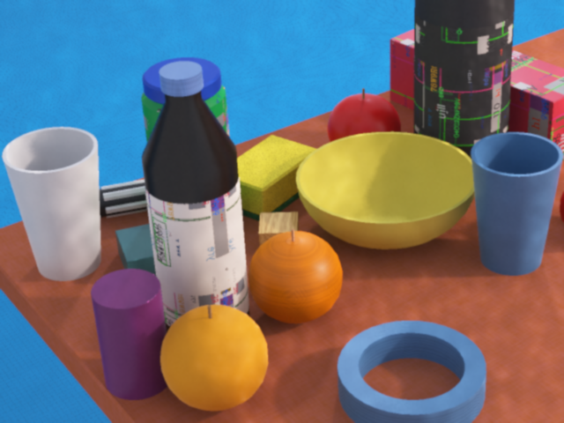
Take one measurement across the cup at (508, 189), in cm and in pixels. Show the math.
Actual span ≈ 11.5 cm
Endpoints: (492, 270), (521, 132)
Span in the image = √((521 − 492)² + (270 − 132)²) = 141 px
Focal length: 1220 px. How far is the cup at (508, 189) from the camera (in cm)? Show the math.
Depth = focal length × actual span ÷ span in the image = 1220 × 11.5 ÷ 141 = 99.5 cm
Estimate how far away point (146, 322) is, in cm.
86.2
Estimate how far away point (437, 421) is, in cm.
83.5
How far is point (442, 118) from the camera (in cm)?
110.1
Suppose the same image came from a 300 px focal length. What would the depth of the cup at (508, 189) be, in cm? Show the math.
Depth = focal length × actual span ÷ span in the image = 300 × 11.5 ÷ 141 = 24.5 cm
